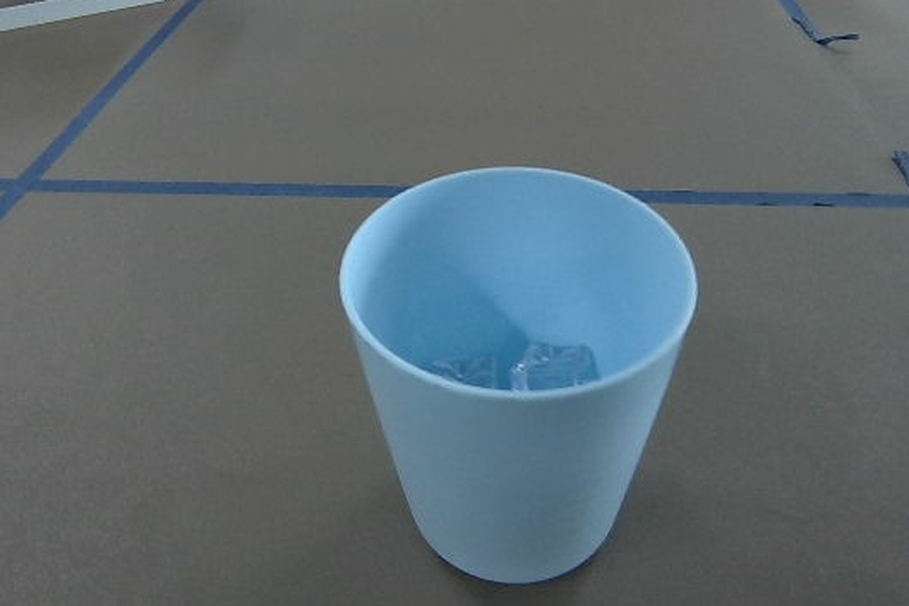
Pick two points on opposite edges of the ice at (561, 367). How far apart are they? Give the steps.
Actual size ≈ 2.3 cm
Edge pixels: (511, 367), (595, 367)
Size in the image = 595 - 511 = 84 px
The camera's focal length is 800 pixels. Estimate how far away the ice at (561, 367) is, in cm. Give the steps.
Depth = focal length * actual size / size in the image = 800 * 2.3 / 84 = 21.9 cm
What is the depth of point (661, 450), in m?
0.239
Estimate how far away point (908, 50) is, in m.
0.466
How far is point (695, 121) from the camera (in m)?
0.403
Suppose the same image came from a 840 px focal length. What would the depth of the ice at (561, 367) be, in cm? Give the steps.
Depth = focal length * actual size / size in the image = 840 * 2.3 / 84 = 23.0 cm
